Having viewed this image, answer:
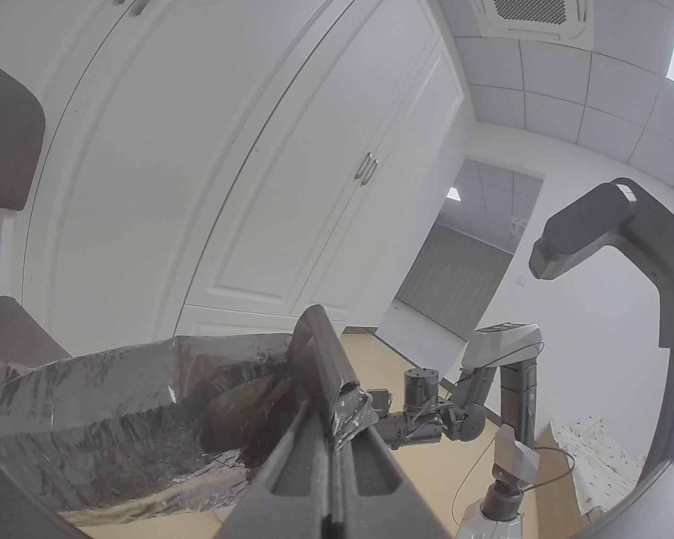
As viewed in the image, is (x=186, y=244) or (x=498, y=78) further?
(x=498, y=78)

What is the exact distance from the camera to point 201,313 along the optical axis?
637 millimetres

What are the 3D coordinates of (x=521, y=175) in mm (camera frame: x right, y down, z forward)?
(2604, -1333, 2850)

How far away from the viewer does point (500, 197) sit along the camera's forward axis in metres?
3.682

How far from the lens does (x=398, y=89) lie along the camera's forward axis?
75.9 cm

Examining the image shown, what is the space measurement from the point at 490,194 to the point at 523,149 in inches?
70.73

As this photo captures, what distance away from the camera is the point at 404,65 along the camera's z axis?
2.350ft

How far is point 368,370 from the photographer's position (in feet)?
6.134

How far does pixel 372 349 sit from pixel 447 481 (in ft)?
4.814

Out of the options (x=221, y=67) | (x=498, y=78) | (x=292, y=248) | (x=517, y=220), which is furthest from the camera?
(x=517, y=220)

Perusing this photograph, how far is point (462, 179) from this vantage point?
12.777ft

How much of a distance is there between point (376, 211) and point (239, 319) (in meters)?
0.665

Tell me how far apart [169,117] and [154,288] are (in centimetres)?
39.4

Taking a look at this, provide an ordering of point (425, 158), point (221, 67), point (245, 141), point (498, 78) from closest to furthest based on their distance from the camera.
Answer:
point (221, 67)
point (245, 141)
point (425, 158)
point (498, 78)

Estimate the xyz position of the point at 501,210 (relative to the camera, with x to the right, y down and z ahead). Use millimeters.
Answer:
(3093, -1120, 4026)

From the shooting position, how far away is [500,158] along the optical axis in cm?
226.6

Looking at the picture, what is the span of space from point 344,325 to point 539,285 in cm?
192.6

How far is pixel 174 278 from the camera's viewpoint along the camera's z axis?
542 mm

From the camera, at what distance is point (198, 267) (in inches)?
22.68

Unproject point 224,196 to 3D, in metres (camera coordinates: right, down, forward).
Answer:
(-0.272, -0.178, 0.550)

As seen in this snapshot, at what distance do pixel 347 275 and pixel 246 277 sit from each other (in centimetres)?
46.9

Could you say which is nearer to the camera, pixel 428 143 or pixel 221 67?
pixel 221 67
